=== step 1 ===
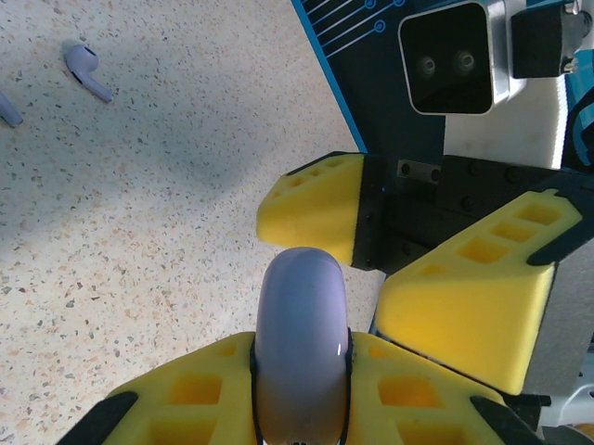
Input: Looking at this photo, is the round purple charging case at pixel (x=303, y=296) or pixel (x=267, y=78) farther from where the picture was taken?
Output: Pixel (x=267, y=78).
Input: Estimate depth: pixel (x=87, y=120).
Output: Around 0.206 metres.
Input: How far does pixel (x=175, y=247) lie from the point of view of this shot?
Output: Around 0.233 metres.
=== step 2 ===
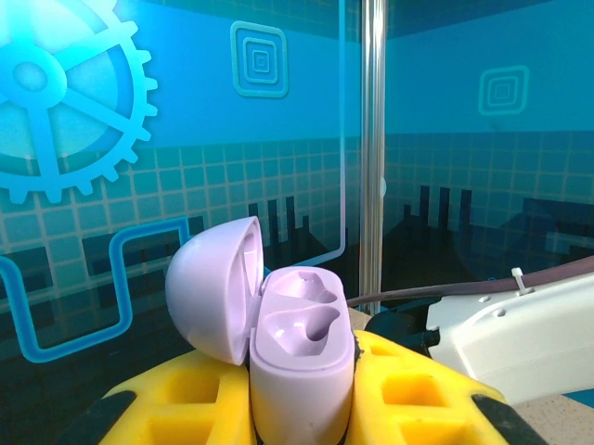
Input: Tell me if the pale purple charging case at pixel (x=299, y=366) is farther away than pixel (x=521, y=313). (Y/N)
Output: N.
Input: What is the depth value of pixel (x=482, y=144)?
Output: Around 0.647 metres.
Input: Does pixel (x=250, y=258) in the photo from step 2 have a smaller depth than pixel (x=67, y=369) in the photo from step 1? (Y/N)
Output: Y.
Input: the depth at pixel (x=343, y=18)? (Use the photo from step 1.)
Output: Around 0.569 metres.
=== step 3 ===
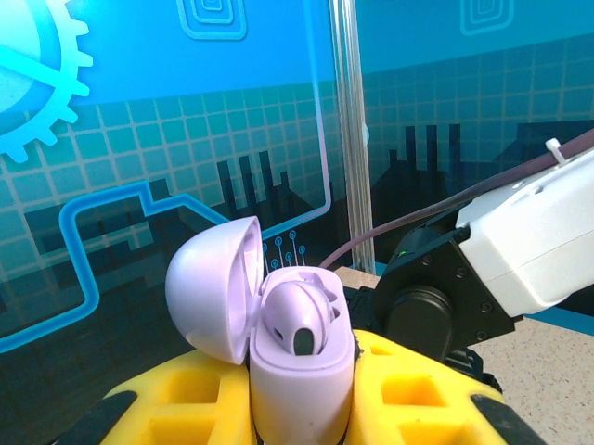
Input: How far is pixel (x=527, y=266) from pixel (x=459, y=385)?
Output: Around 0.137 metres.
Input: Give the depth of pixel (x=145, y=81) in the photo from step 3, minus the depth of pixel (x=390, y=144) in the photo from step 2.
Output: -0.300 metres.
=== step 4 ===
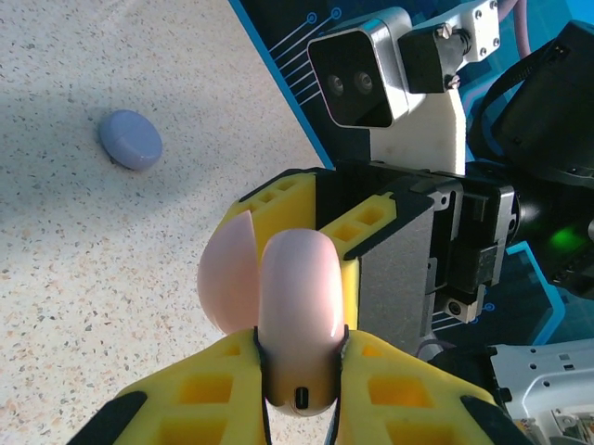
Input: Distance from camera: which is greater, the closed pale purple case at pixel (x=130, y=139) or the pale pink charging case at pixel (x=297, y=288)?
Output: The closed pale purple case.
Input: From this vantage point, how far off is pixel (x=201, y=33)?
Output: Around 0.469 metres.
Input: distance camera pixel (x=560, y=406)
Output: Around 0.359 metres.
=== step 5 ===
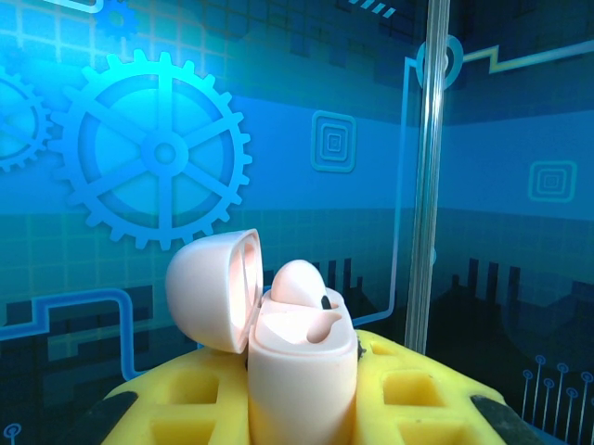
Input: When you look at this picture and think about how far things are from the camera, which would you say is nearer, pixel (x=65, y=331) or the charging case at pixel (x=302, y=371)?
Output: The charging case at pixel (x=302, y=371).
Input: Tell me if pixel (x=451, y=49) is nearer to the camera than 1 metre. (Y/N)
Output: Y.
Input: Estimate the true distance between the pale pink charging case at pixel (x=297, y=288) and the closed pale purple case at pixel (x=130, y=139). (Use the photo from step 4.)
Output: Around 0.248 metres.
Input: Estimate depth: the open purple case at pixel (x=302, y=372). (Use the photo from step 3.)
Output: Around 0.059 metres.
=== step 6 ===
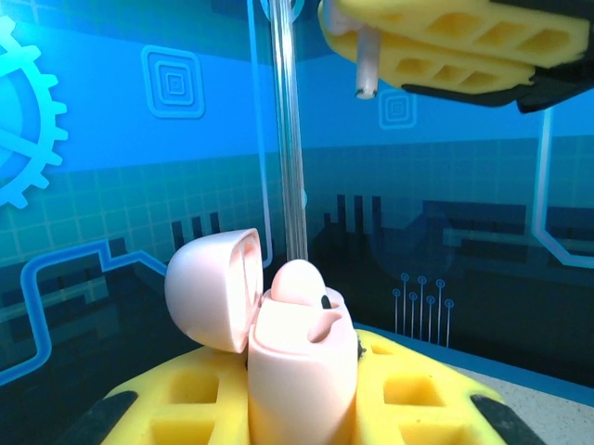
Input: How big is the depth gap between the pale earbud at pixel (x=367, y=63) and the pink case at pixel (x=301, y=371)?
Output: Around 0.031 metres.
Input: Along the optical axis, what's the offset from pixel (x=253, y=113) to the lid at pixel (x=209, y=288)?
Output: Around -0.716 metres.
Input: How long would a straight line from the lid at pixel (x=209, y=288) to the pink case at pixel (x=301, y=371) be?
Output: Around 0.021 metres.
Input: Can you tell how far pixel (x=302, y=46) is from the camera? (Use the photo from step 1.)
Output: Around 0.508 metres.
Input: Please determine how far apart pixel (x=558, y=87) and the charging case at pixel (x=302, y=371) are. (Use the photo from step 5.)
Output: Around 0.811 metres.
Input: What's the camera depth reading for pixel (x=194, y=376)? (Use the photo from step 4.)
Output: Around 0.070 metres.
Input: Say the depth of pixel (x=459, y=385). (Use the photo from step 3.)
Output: Around 0.061 metres.
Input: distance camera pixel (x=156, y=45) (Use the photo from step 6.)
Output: Around 0.597 metres.
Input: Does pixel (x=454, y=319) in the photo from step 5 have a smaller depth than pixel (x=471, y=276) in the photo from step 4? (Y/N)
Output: N.
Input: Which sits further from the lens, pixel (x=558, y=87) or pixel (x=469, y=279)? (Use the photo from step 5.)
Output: Pixel (x=469, y=279).
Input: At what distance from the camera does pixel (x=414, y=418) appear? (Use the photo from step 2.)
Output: Around 0.054 metres.
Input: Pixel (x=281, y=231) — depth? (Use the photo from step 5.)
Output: Around 0.672 metres.
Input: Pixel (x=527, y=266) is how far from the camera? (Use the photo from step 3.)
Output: Around 0.171 metres.
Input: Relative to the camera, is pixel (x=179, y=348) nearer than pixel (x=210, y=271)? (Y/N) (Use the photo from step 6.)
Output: N.
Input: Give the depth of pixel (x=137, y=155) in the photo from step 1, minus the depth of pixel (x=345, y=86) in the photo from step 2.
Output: -0.525 metres.
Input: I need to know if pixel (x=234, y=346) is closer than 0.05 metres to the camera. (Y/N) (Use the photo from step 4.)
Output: N.
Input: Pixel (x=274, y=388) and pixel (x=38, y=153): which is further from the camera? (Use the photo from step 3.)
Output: Pixel (x=38, y=153).
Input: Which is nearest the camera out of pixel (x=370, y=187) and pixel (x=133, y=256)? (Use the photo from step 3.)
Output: Pixel (x=133, y=256).
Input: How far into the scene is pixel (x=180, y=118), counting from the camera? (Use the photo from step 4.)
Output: Around 0.367 metres.
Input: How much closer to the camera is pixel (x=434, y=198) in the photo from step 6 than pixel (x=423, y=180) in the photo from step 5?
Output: 0.176 metres.
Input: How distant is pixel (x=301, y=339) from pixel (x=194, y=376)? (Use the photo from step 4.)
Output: Around 0.023 metres.
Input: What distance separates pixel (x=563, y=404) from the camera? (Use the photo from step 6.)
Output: Around 0.551 metres.
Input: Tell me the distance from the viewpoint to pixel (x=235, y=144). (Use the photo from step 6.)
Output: Around 0.748 metres.
